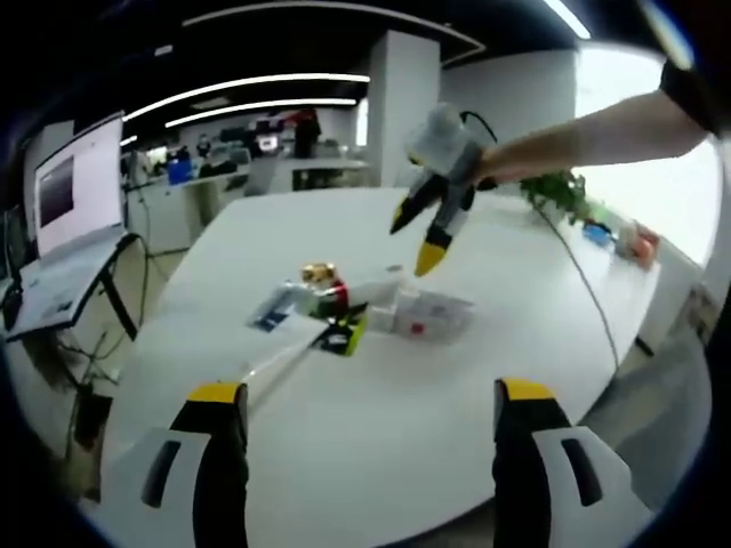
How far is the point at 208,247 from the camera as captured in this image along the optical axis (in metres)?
0.53

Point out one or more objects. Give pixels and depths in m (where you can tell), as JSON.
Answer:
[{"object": "white table", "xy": [377, 457], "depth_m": 0.172}, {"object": "plant", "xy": [560, 194], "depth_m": 0.727}, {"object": "stand", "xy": [119, 305]}]

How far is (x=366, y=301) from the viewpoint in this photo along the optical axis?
0.36 m

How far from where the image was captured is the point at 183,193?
5.868ft

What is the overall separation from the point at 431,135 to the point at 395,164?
9.411ft

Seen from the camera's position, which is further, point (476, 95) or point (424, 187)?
point (476, 95)

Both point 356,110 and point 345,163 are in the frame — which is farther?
point 356,110

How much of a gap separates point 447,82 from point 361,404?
4.41 m

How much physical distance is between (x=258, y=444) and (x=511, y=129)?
3374mm

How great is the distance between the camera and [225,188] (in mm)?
2233

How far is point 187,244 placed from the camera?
2063 mm

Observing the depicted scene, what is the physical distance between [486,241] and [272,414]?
648 millimetres

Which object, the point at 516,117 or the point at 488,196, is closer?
the point at 488,196

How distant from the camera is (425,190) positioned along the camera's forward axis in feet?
1.04

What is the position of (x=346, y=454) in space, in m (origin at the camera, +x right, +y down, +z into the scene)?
(-0.022, 0.164, 0.173)

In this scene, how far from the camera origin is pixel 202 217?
228.0 cm

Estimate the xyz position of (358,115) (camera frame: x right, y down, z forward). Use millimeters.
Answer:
(-291, -3598, 4726)

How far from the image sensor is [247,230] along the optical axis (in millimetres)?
634
